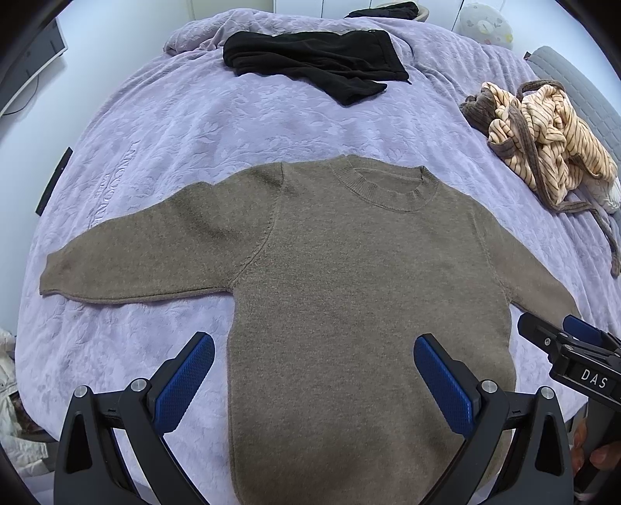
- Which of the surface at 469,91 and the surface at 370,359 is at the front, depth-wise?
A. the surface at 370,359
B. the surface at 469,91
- A
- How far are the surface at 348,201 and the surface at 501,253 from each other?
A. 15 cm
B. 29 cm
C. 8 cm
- B
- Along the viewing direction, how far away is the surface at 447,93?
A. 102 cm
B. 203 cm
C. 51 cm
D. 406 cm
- C
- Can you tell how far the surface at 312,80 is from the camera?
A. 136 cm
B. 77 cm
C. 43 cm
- C
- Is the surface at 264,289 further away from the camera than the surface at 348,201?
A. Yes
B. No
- B
